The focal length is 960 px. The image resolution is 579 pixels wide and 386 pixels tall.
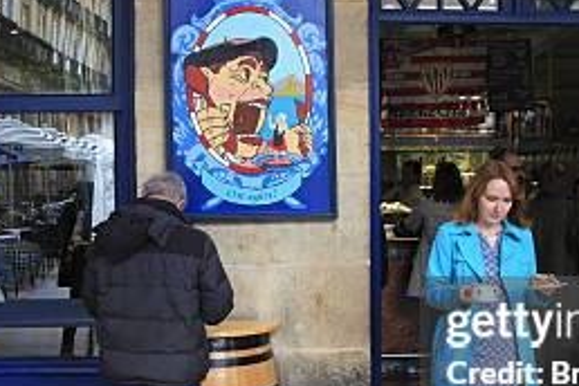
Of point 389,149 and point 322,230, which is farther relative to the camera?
point 389,149

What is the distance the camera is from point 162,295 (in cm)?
418

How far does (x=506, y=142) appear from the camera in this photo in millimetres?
9609

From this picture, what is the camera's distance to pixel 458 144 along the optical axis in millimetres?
9557

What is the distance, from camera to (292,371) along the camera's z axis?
5.21 metres

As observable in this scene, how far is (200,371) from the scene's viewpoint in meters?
4.27

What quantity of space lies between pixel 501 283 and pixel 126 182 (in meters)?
2.39

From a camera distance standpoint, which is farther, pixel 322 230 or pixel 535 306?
pixel 322 230

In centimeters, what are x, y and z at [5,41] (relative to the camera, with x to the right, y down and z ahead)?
(-167, -89, 567)

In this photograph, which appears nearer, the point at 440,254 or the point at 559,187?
the point at 440,254

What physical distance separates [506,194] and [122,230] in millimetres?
1657

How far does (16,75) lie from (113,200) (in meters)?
0.92

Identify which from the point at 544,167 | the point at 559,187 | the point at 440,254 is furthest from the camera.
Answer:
the point at 544,167

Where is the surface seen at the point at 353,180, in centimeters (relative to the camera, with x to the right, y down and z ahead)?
(35, -7, 524)

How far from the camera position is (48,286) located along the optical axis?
5707 millimetres

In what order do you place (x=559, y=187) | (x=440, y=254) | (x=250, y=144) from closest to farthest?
(x=440, y=254) < (x=250, y=144) < (x=559, y=187)

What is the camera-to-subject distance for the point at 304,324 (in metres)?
5.22

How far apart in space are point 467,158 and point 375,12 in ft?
15.9

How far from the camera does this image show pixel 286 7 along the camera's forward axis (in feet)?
17.1

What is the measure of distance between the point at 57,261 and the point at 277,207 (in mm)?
1462

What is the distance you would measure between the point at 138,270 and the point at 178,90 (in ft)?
4.38

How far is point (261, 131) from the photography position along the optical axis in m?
5.18

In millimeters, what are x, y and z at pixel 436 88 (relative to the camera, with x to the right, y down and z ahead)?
(1416, -1005, 9261)
